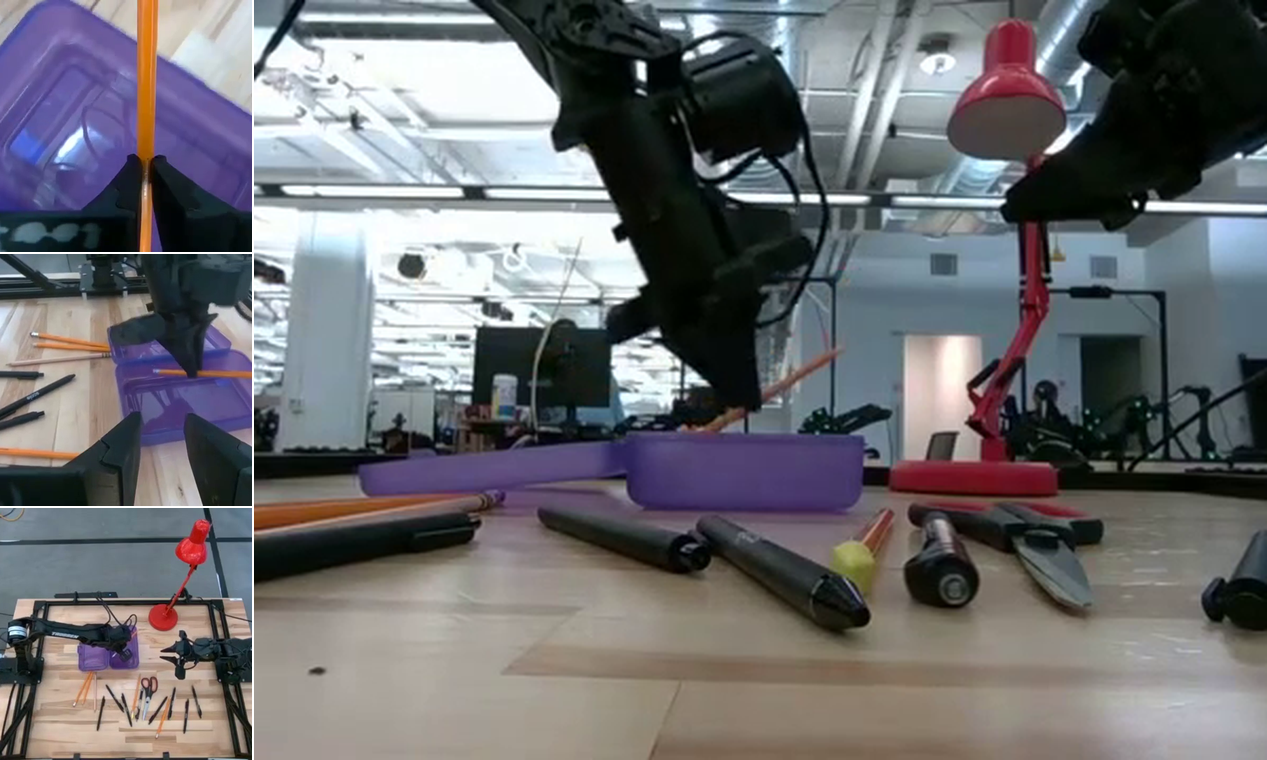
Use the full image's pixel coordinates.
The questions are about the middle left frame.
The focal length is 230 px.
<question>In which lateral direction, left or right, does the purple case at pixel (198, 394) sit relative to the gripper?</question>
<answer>Compared with the jaws, the purple case at pixel (198, 394) is off to the right.</answer>
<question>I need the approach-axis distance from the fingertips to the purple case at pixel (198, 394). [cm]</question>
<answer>For the fingertips to be even with the purple case at pixel (198, 394), the arm must advance 23.5 centimeters.</answer>
